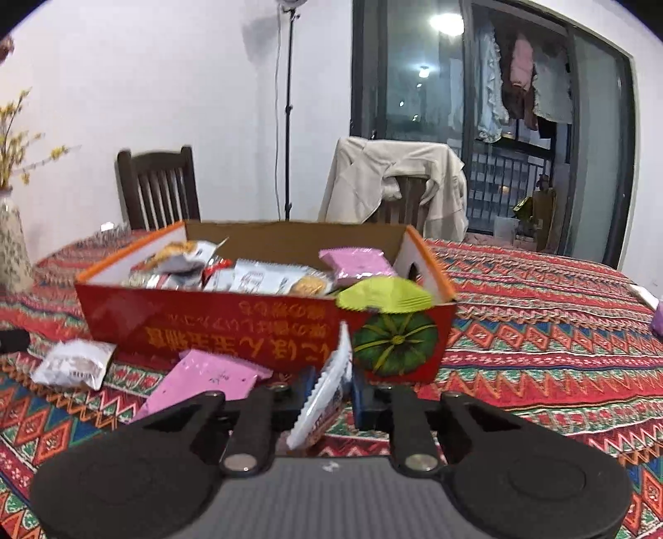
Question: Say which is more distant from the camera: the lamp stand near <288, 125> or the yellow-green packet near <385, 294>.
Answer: The lamp stand

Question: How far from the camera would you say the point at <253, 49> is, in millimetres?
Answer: 1368 mm

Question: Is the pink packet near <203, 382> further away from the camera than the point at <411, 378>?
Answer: No

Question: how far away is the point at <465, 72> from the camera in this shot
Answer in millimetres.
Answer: 1471 mm

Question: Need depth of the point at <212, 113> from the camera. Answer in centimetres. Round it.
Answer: 117 cm

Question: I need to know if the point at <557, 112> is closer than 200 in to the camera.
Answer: Yes

